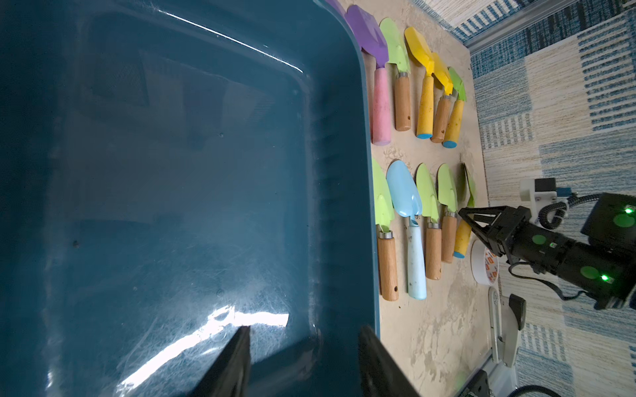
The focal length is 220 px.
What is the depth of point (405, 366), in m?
0.335
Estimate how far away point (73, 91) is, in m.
0.146
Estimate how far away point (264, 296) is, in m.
0.213
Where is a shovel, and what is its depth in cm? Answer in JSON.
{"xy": [407, 203], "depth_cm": 33.5}
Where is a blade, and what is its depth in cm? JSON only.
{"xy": [398, 57], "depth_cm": 36.0}
